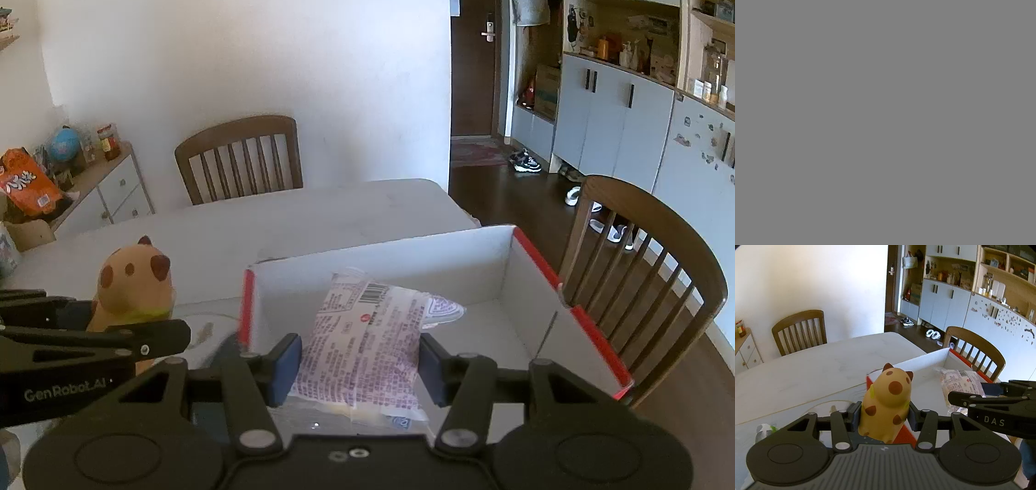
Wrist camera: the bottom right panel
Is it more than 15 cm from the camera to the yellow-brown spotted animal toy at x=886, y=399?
no
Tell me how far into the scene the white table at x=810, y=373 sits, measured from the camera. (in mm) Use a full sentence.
Looking through the camera, the white table at x=810, y=373 is about 437 mm away.
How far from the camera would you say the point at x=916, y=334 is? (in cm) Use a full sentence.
The z-distance from the camera to the point at x=916, y=334 is 241.3 cm.
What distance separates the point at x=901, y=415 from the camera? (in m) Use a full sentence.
The z-distance from the camera to the point at x=901, y=415 is 0.117 m.
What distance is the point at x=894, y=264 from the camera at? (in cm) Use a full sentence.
The estimated depth of the point at x=894, y=264 from the camera is 239.0 cm.
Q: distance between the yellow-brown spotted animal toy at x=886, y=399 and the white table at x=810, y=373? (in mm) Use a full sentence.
The distance from the yellow-brown spotted animal toy at x=886, y=399 to the white table at x=810, y=373 is 413 mm.
